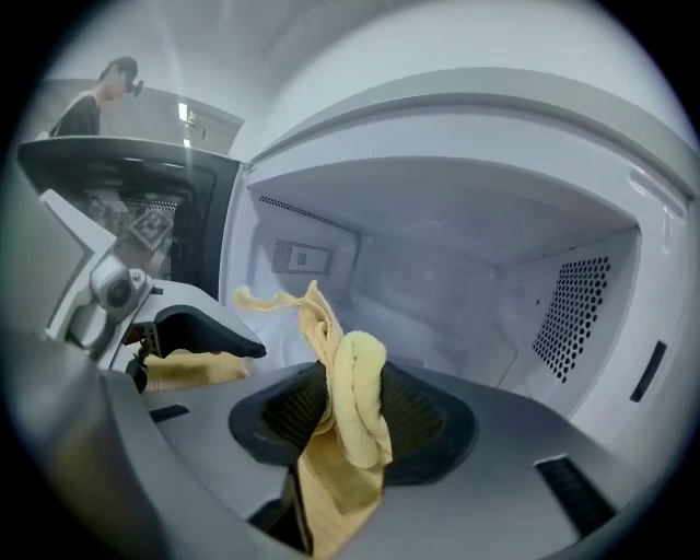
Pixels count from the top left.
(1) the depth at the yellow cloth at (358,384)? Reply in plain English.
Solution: Measured from the camera, the yellow cloth at (358,384) is 85 mm away.
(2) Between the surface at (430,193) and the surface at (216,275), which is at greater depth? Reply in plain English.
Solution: Seen from the camera, of the surface at (430,193) and the surface at (216,275) the further one is the surface at (216,275).
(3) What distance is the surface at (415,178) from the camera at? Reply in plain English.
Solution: The surface at (415,178) lies at roughly 70 mm from the camera.
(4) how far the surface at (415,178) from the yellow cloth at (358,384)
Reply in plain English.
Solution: The segment joining the surface at (415,178) and the yellow cloth at (358,384) has a length of 113 mm.
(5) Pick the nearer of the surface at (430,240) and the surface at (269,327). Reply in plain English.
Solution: Comparing the surface at (430,240) with the surface at (269,327), the nearer to the camera is the surface at (269,327).
